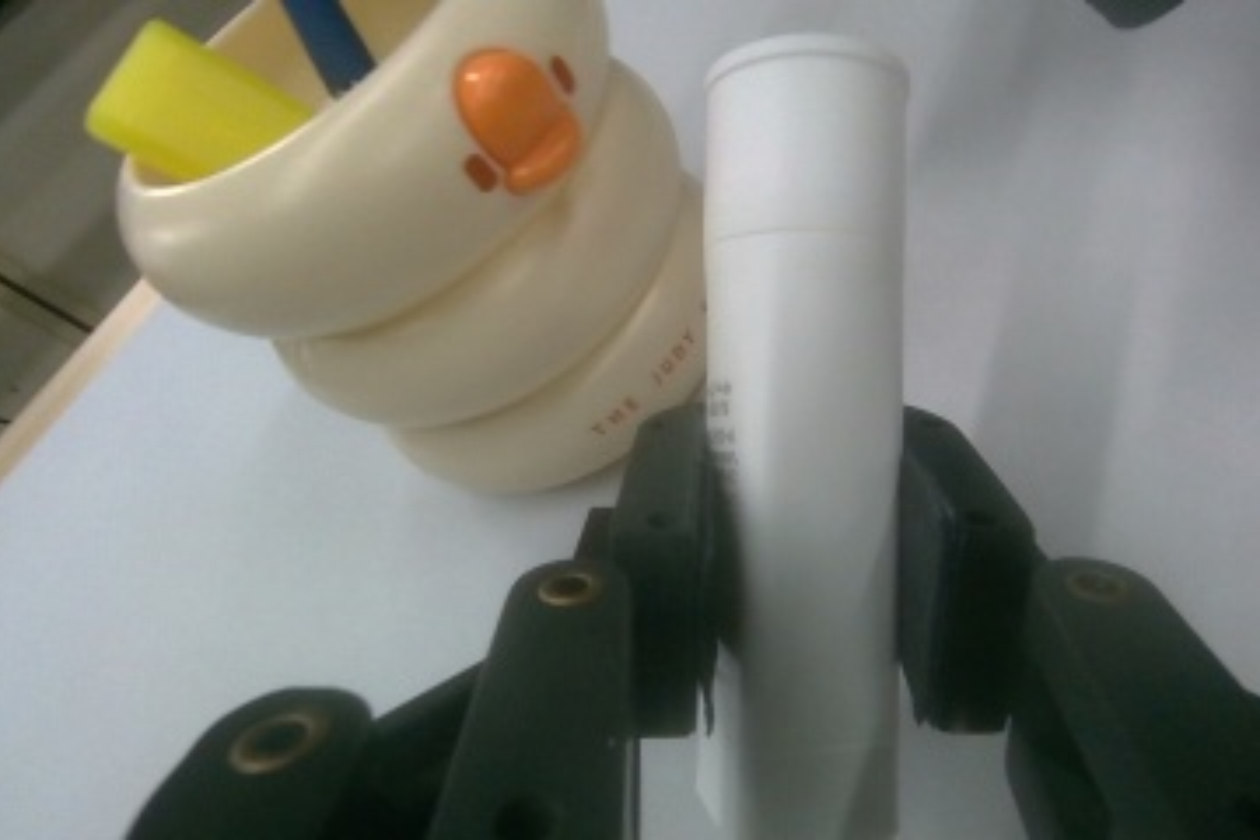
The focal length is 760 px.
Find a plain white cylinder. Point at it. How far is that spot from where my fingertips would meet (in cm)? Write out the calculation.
Where the fingertips would meet: at (782, 470), depth ≈ 11.4 cm
Plain white cylinder: at (806, 92), depth ≈ 8.6 cm
Forward = object depth - fingertip depth = 8.6 - 11.4 = -2.8 cm
Right of the fingertips ≈ 0.0 cm
Down from the fingertips ≈ -4.5 cm
Straight-line distance = √(forward² + right² + down²) = √((-2.8)² + 0.0² + (-4.5)²) = 5.3 cm
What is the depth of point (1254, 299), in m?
0.149
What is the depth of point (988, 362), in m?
0.164
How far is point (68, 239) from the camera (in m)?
1.163
